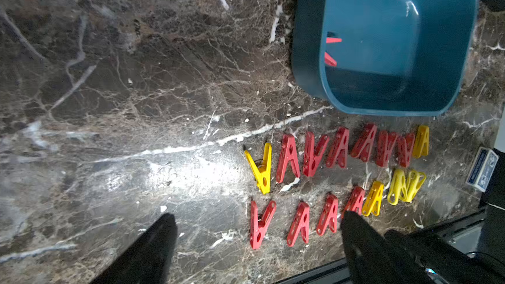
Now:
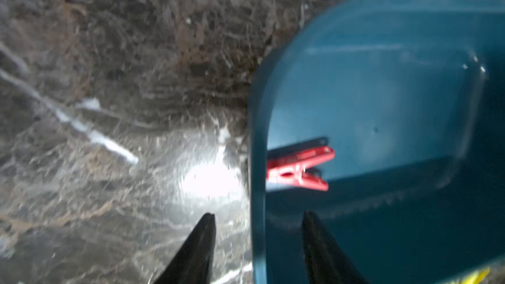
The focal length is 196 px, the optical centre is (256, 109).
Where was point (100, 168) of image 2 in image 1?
[205, 4]
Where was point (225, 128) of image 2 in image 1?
[281, 5]
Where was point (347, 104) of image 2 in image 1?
[348, 14]
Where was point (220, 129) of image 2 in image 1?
[278, 4]
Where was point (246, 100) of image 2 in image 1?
out of view
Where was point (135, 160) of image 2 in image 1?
[227, 6]
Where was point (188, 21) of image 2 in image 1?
out of view
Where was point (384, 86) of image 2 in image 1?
[368, 11]
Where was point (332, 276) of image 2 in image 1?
on the gripper
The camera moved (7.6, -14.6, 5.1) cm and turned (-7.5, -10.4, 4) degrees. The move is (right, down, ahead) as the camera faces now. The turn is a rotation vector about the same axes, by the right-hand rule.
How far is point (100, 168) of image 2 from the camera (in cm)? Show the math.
Same point in image 1: (205, 4)
Lens distortion: small, but non-square pixels can throw off triangulation
Depth ≈ 12.2 cm
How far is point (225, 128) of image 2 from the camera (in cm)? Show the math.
Same point in image 1: (281, 5)
Lens distortion: small, but non-square pixels can throw off triangulation
Depth ≈ 13.6 cm
